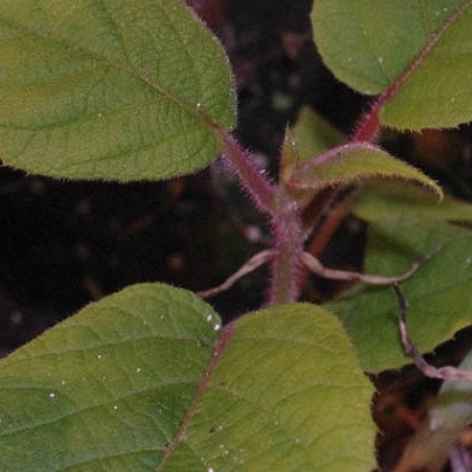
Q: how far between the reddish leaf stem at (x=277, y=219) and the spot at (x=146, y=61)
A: 3.0cm
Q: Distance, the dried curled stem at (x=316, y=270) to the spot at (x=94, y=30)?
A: 4.9cm
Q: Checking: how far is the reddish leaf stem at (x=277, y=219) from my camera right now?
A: 19.9cm
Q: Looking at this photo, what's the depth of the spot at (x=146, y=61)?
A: 19.2cm
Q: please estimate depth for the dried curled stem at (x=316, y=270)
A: 20.2cm
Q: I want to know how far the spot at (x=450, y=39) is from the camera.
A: 19.9cm
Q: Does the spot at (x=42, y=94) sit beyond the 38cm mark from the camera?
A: no
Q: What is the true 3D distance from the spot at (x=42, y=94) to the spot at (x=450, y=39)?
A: 6.0cm
